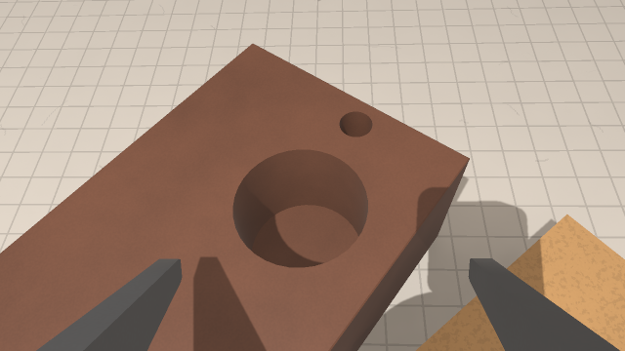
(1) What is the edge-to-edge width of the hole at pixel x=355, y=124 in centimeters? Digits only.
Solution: 1.4
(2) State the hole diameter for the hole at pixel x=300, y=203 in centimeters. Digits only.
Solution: 5.3
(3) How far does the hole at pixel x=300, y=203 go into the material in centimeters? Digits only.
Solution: 4.7
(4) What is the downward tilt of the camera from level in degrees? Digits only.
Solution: 57
